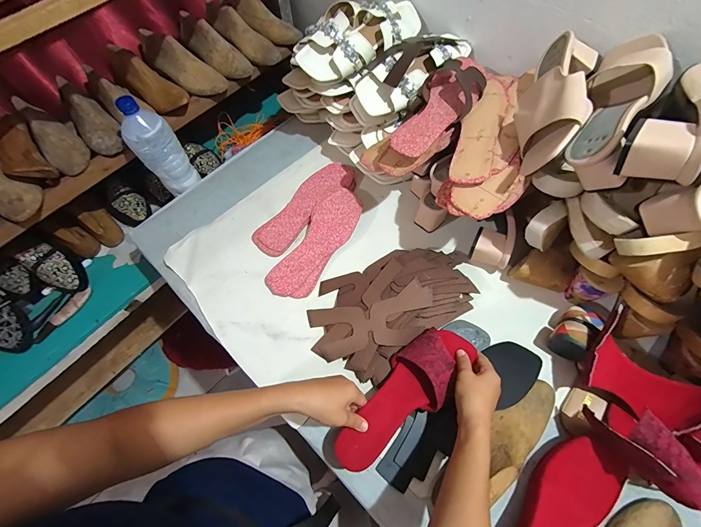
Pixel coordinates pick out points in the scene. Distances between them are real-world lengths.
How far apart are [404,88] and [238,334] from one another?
1.659ft

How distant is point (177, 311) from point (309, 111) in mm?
867

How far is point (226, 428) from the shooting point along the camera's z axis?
1.165 feet

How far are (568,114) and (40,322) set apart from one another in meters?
1.071

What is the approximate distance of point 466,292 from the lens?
53.1 cm

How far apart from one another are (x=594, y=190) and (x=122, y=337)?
137.8cm

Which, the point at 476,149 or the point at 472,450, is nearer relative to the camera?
the point at 472,450

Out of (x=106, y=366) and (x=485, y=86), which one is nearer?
(x=485, y=86)

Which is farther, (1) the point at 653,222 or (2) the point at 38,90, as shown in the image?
(2) the point at 38,90

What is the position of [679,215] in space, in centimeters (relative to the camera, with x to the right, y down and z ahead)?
(37.2, -5.4, 35.7)

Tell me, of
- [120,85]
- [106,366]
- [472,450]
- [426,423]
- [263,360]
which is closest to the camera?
[472,450]

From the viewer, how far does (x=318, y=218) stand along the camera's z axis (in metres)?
0.619

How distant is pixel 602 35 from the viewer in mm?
474

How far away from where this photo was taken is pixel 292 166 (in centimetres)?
70.6

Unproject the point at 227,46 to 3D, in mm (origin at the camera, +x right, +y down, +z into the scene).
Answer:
(-294, -519, 757)

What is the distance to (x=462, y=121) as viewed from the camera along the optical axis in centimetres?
51.5

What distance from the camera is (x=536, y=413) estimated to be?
1.471 feet

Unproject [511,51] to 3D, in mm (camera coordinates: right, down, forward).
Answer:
(302, -399, 593)

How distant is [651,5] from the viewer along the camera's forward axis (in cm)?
42.6

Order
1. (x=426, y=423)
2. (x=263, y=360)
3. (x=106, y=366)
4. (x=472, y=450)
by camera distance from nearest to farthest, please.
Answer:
(x=472, y=450) → (x=426, y=423) → (x=263, y=360) → (x=106, y=366)

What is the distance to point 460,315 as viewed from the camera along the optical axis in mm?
545

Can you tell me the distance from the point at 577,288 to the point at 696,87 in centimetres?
28.1

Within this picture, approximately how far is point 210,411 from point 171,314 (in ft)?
3.129
